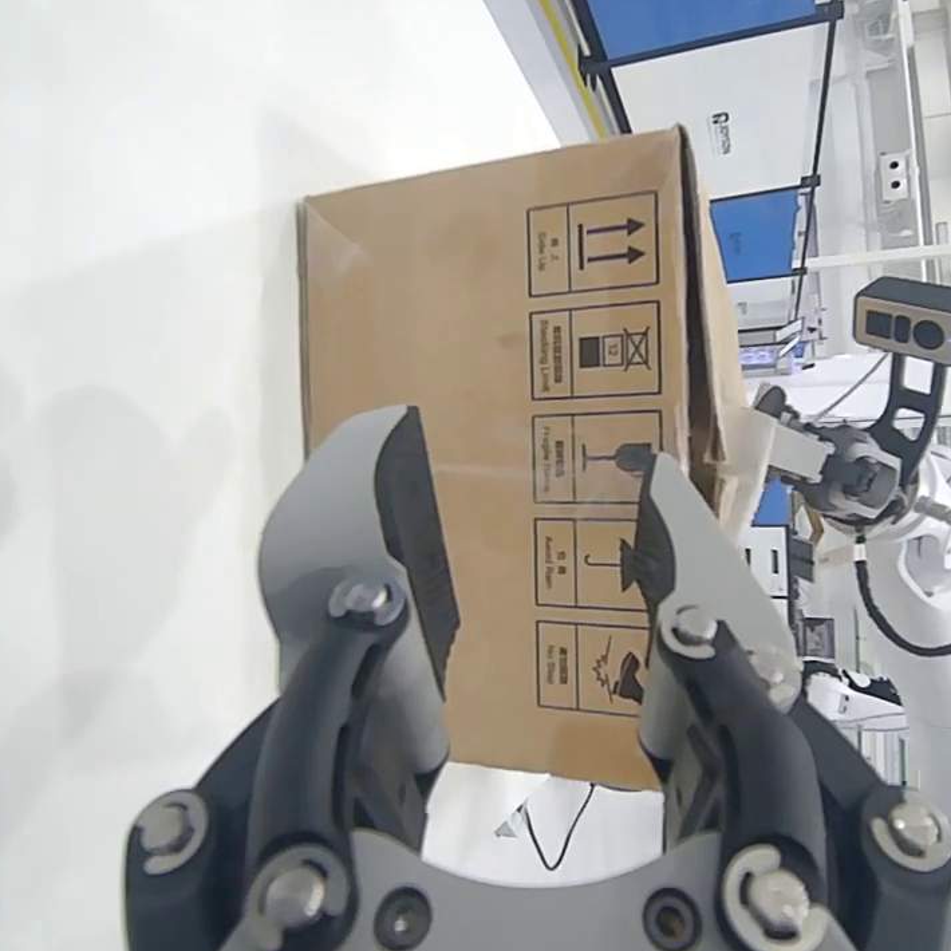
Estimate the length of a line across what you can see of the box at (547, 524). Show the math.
True span ≈ 23.2 cm
Endpoints: (479, 164), (597, 781)
Apparent span = √((597 − 479)² + (781 − 164)²) = 628 px
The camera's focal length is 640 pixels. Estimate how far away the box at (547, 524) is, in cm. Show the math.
Distance from the camera = focal length × true span / apparent span = 640 × 23.2 / 628 = 23.6 cm
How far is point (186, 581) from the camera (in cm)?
21.7
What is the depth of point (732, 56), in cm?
284.0
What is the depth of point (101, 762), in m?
0.186
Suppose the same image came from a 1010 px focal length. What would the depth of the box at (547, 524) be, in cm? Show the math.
Distance from the camera = focal length × true span / apparent span = 1010 × 23.2 / 628 = 37.3 cm
